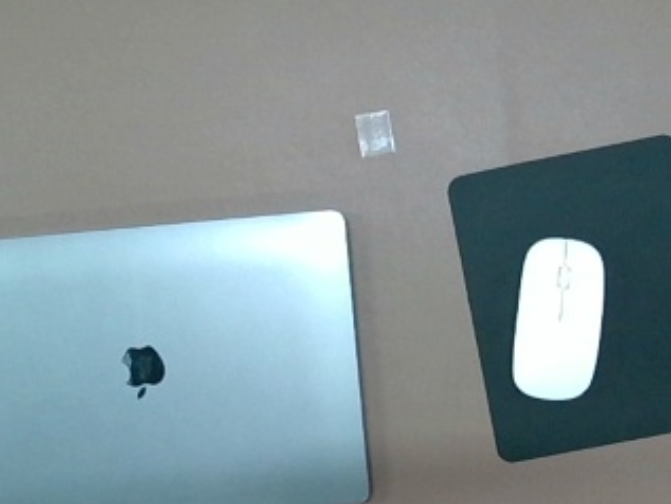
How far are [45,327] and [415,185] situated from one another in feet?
0.934

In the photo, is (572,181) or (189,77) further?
(189,77)

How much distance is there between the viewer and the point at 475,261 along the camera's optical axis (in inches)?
22.72

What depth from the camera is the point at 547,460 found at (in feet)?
1.862

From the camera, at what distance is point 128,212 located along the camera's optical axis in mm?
612

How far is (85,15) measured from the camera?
24.34 inches

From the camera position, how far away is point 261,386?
586 millimetres

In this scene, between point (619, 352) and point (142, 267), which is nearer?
point (619, 352)

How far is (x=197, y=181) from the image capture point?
606 mm

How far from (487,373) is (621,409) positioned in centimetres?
9.9

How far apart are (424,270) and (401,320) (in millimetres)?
40

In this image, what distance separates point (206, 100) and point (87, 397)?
22.9cm

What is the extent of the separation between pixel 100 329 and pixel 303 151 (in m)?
0.193

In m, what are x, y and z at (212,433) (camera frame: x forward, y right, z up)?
(0.590, -0.087, -0.131)

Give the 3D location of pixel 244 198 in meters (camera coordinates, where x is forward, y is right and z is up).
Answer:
(0.601, -0.063, 0.037)

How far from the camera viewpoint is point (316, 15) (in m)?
0.595

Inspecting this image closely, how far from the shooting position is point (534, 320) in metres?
0.570

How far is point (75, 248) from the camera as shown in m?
0.606

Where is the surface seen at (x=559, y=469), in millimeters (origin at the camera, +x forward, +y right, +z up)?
(566, 161, -156)

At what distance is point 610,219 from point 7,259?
43.0 cm
